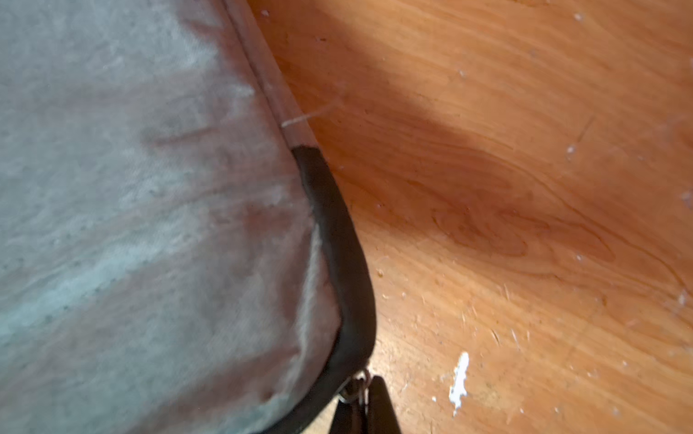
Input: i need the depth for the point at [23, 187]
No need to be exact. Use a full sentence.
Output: The estimated depth of the point at [23, 187] from the camera is 4 inches.
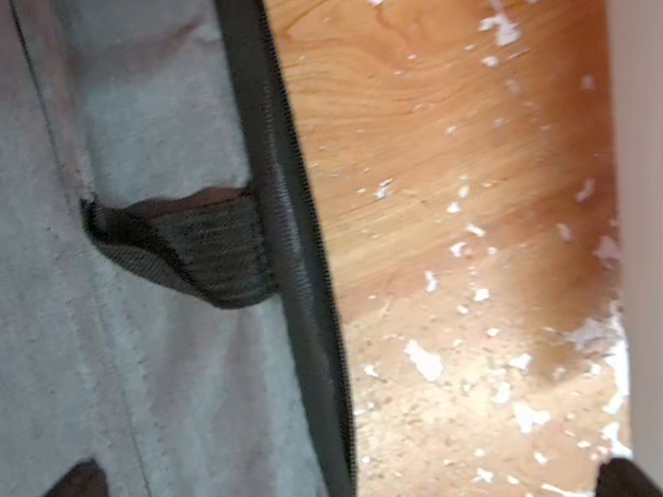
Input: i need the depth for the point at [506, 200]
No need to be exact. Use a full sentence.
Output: The estimated depth of the point at [506, 200] from the camera is 10 inches.
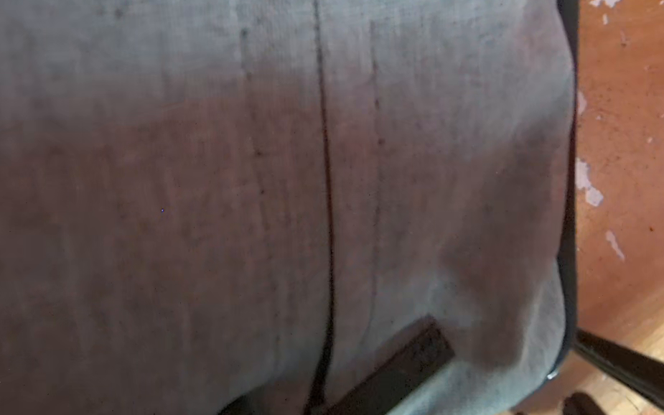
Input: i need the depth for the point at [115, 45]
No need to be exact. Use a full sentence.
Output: The estimated depth of the point at [115, 45] from the camera is 3 inches.
